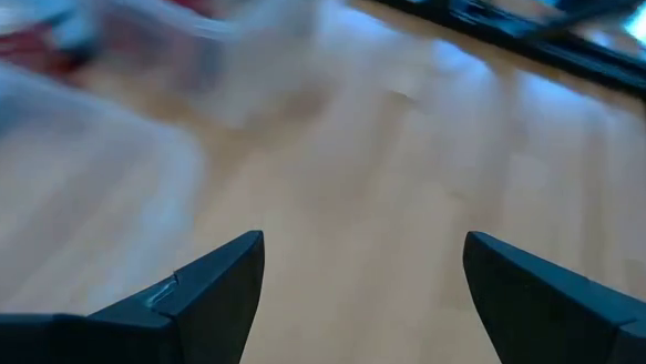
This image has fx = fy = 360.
Operator: Under 200 mm from the camera, the spot at (x=320, y=120)? Answer in JSON.
Robot: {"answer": false}
Operator: Along the viewing direction, how far away is the spot at (x=234, y=290) in mm? Answer in JSON.
Robot: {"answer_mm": 82}
Operator: Let me know whether the spot at (x=211, y=118) is farther from the camera than 530 mm. Answer in JSON.
Robot: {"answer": false}
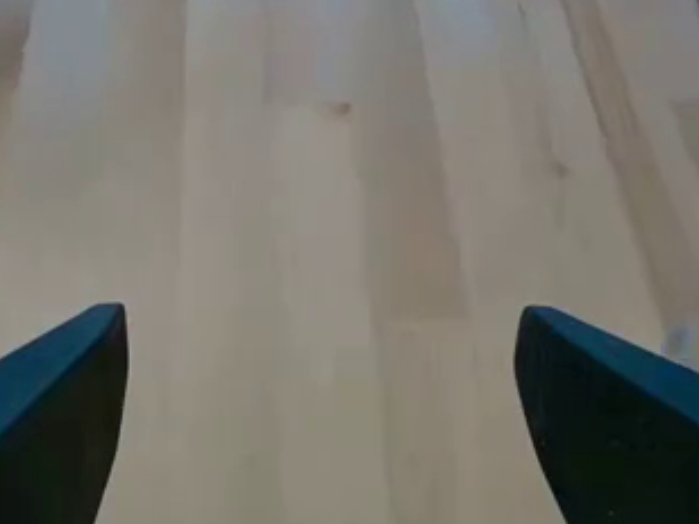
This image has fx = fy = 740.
Operator: Under 700 mm from the camera, the spot at (x=135, y=470)? Answer in JSON.
Robot: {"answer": true}
Operator: Along the viewing direction, how far away is the spot at (x=155, y=491) in mm? Answer in JSON.
Robot: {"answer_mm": 308}
Operator: Let me know whether the spot at (x=191, y=57) is farther from the camera than 800 mm. Answer in JSON.
Robot: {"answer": false}
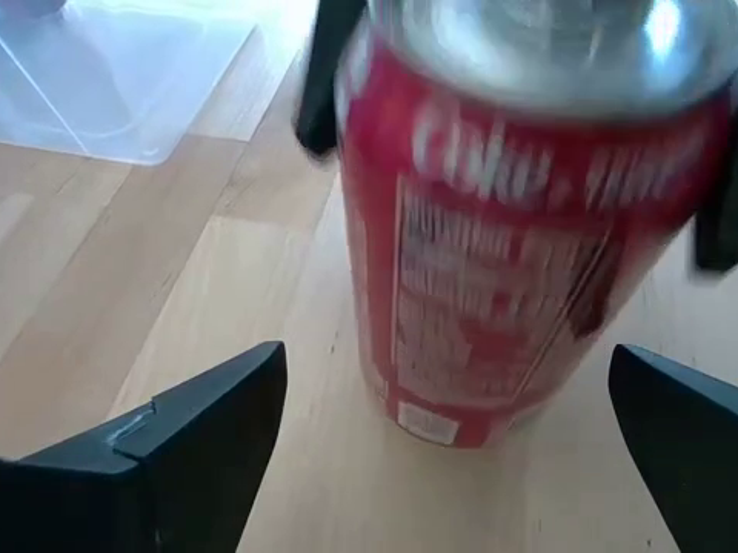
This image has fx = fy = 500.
Operator: Under 30 mm from the camera, the spot at (x=142, y=450)? Answer in JSON.
Robot: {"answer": false}
Operator: Along the viewing direction, how far away is the spot at (x=299, y=430) in mm? Answer in JSON.
Robot: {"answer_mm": 166}
Operator: Let me know whether the spot at (x=601, y=412) is farther from the camera than 100 mm. Answer in JSON.
Robot: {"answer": true}
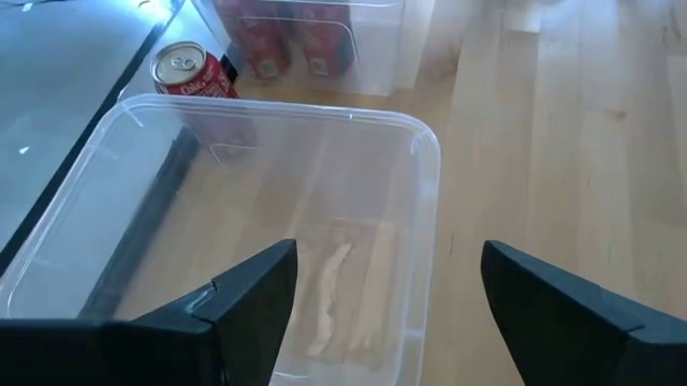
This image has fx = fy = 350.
Operator: Under 600 mm from the camera, the spot at (x=538, y=17)? Answer in JSON.
Robot: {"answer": true}
Operator: Along the viewing direction, how far away is the spot at (x=112, y=49) in mm? Answer in JSON.
Robot: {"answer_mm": 529}
Operator: Let me know whether the spot at (x=663, y=218) is farther from the camera than 220 mm. Answer in JSON.
Robot: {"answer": true}
